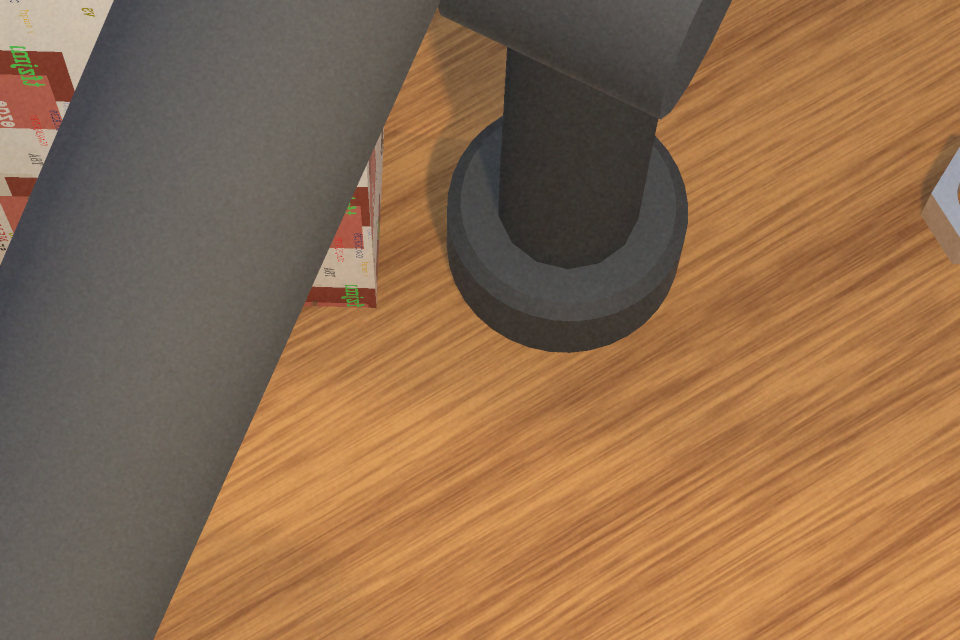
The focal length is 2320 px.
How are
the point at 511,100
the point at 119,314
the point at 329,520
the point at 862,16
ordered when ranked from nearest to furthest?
the point at 119,314
the point at 511,100
the point at 329,520
the point at 862,16

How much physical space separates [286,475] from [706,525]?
12.6cm

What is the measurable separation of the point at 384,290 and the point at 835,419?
0.469 feet

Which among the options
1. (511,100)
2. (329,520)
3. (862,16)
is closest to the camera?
(511,100)

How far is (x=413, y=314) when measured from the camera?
0.712 m

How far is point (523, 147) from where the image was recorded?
0.619 m

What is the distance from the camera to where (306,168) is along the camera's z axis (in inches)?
12.42

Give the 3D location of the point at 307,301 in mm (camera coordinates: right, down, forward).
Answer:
(-53, -6, 708)

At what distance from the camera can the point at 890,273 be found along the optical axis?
71.9cm

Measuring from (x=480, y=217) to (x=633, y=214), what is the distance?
1.85 inches

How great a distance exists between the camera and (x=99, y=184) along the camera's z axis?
31.4 cm

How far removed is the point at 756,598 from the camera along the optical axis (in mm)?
682

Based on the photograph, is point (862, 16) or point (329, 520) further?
point (862, 16)

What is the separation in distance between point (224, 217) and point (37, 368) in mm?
33

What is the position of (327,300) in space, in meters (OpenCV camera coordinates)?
(-0.046, -0.006, 0.706)

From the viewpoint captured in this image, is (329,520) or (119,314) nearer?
(119,314)

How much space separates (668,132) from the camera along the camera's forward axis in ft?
2.411

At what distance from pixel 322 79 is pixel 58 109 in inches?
11.36

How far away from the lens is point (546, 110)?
0.589 metres

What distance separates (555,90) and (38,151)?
140 mm

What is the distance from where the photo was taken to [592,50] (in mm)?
537

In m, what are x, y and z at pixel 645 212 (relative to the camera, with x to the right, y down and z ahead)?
(0.049, -0.032, 0.687)

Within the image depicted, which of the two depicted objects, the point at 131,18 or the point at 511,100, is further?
the point at 511,100
